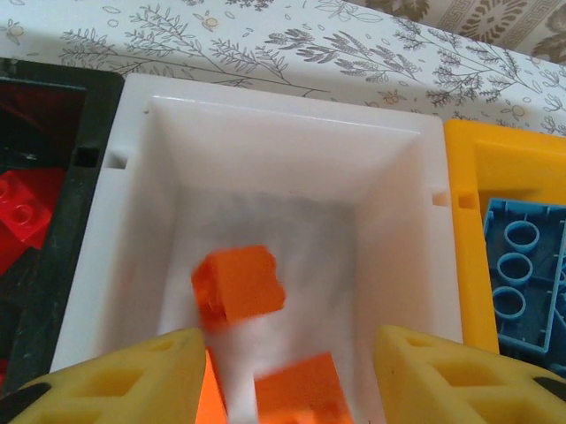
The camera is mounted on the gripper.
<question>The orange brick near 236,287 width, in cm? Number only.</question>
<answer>2.8</answer>
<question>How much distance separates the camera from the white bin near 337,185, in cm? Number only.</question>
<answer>17.9</answer>
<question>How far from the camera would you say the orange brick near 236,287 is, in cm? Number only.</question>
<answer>13.9</answer>
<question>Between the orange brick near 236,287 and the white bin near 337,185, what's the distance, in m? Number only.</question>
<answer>0.075</answer>
